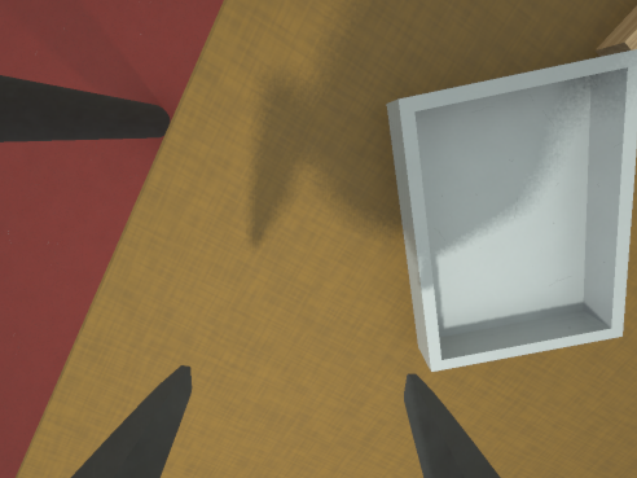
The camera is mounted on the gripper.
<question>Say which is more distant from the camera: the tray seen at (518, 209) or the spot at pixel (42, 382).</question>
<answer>It's the spot at pixel (42, 382).</answer>
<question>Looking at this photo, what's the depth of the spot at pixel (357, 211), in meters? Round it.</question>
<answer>Close to 0.17 m.</answer>
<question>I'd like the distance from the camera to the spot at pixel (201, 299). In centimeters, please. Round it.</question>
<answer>Its depth is about 18 cm.</answer>
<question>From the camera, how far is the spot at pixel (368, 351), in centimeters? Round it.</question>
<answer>About 19 cm from the camera.</answer>
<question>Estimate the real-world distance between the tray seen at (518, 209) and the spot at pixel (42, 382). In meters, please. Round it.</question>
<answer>Straight line: 1.58 m.</answer>
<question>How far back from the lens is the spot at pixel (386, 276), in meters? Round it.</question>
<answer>Estimated at 0.18 m.</answer>
